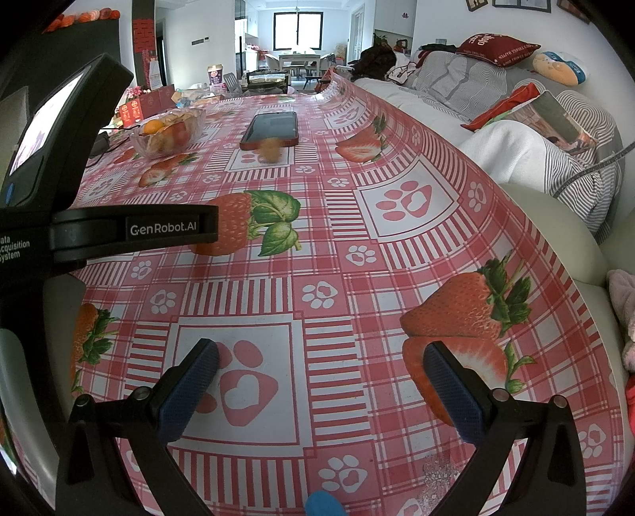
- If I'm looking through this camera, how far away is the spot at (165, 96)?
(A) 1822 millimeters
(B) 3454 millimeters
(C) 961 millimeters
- A
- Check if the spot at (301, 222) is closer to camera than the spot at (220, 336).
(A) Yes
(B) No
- B
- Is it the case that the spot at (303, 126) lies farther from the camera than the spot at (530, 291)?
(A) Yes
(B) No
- A
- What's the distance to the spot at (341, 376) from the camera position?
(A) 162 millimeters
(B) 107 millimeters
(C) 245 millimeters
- B
